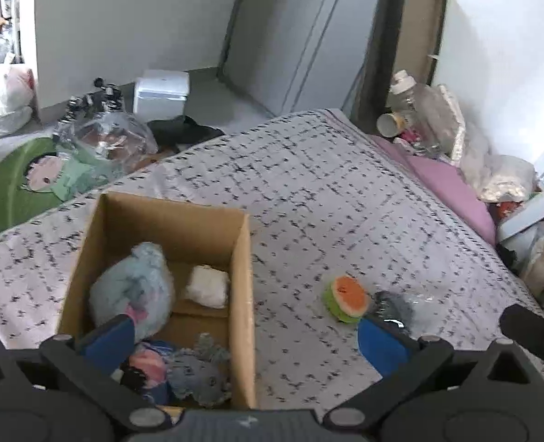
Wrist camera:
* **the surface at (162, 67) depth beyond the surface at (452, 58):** 0.461 metres.
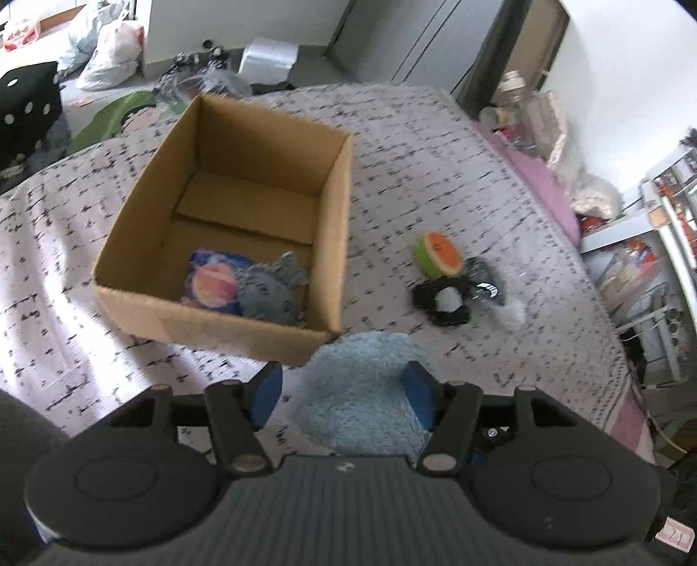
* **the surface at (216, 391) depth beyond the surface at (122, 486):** 0.047 metres.
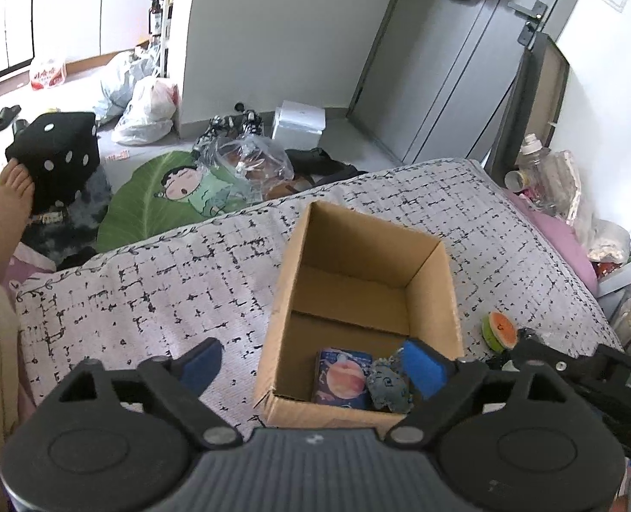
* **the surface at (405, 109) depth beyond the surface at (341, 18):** 0.220 metres.
